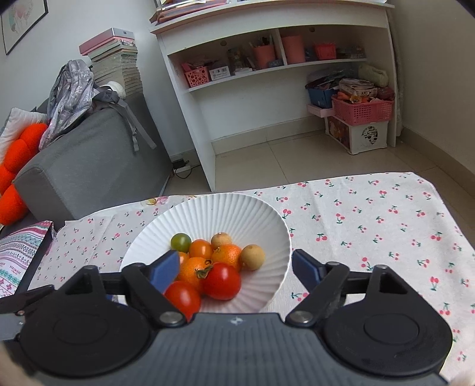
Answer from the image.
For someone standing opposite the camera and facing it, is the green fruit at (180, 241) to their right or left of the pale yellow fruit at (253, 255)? right
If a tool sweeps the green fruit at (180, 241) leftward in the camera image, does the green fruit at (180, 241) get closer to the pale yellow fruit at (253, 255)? no
